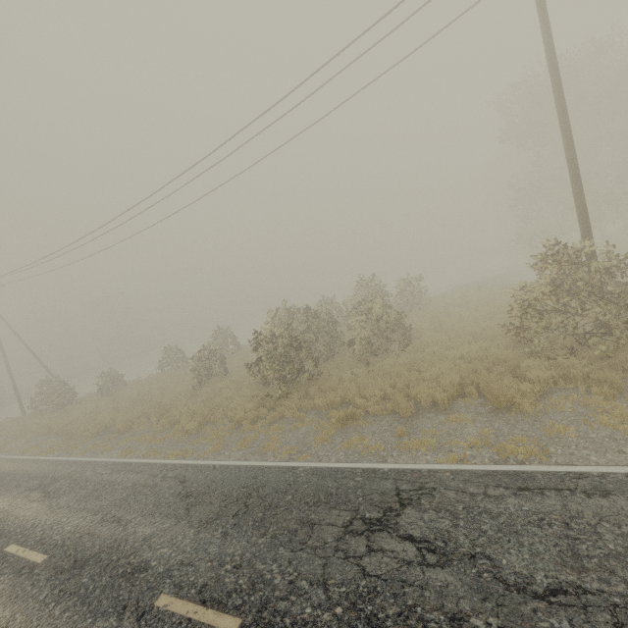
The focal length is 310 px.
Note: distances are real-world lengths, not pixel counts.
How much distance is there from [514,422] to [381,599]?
204 inches

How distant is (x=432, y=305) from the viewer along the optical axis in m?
22.7

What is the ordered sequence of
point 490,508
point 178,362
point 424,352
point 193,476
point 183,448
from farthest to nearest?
point 178,362, point 424,352, point 183,448, point 193,476, point 490,508

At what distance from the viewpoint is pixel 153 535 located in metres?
6.81

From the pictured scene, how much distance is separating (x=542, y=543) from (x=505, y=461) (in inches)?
80.6

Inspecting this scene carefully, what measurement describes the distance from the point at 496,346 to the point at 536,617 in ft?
32.6

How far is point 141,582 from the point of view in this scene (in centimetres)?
562

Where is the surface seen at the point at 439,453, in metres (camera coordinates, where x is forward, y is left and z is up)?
(7.07, -2.82, -3.15)

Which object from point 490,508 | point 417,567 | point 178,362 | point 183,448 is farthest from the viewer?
point 178,362

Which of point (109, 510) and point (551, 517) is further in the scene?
point (109, 510)

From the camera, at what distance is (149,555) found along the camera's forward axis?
6.23m

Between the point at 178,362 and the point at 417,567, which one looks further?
the point at 178,362

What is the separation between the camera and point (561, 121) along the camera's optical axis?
916 cm

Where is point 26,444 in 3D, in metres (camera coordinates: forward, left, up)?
(18.91, 17.34, -7.83)

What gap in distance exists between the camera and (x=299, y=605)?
4.40 meters

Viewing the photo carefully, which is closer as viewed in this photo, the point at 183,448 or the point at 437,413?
the point at 437,413

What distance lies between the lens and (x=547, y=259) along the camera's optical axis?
367 inches

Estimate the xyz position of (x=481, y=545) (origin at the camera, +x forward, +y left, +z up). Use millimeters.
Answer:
(4520, -2408, -3326)

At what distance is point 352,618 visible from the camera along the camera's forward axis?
4.04 meters

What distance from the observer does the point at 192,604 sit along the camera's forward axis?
16.0ft

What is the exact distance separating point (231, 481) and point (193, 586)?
9.47ft
